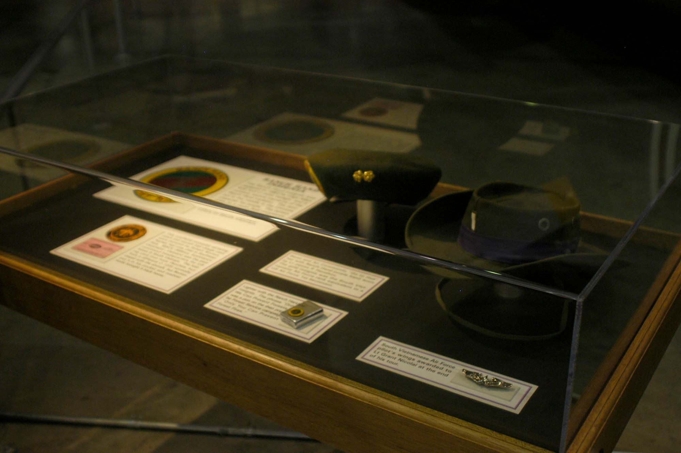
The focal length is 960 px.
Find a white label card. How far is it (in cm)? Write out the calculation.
Location: (218, 190)
Edges: (98, 192), (322, 201)
Size in the image = √((322 − 98)² + (201 − 192)²) = 224 px
Actual size ≈ 37.2 cm
Distance from the camera = focal length × actual size ÷ size in the image = 960 × 37.2 ÷ 224 = 159.4 cm
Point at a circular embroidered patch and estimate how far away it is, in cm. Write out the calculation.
Location: (184, 182)
Edges: (135, 190), (227, 177)
Size in the image = √((227 − 135)² + (190 − 177)²) = 93 px
Actual size ≈ 16.1 cm
Distance from the camera = focal length × actual size ÷ size in the image = 960 × 16.1 ÷ 93 = 166.2 cm
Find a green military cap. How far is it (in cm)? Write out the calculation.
Location: (373, 175)
Edges: (305, 167), (437, 180)
Size in the image = √((437 − 305)² + (180 − 167)²) = 133 px
Actual size ≈ 21.2 cm
Distance from the camera = focal length × actual size ÷ size in the image = 960 × 21.2 ÷ 133 = 153.0 cm
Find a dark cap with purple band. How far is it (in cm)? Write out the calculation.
Location: (506, 250)
Edges: (410, 218), (581, 286)
Size in the image = √((581 − 410)² + (286 − 218)²) = 184 px
Actual size ≈ 25.5 cm
Distance from the camera = focal length × actual size ÷ size in the image = 960 × 25.5 ÷ 184 = 133.0 cm
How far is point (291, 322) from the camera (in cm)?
130.6
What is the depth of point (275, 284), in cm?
134.9
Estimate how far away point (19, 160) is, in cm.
159.6
